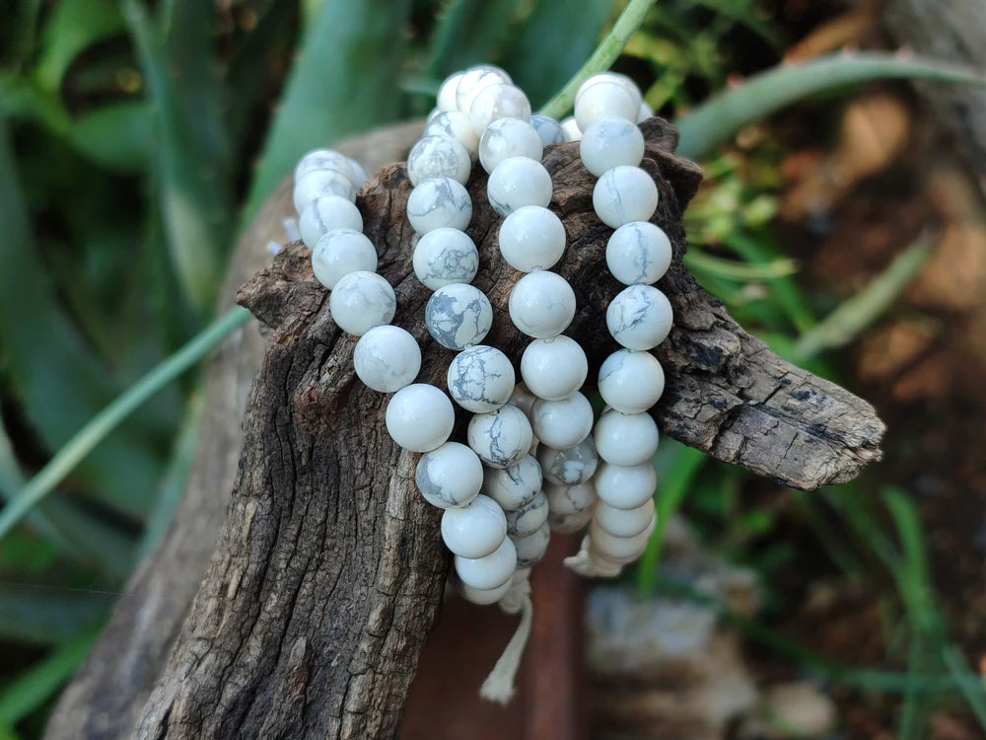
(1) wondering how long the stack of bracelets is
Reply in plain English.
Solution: around 3.0 in
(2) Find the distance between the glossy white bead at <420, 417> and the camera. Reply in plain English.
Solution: I'd estimate 5.9 in.
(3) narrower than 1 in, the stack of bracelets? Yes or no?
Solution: no
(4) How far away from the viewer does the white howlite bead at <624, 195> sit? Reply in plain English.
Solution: Close to 6.1 in.
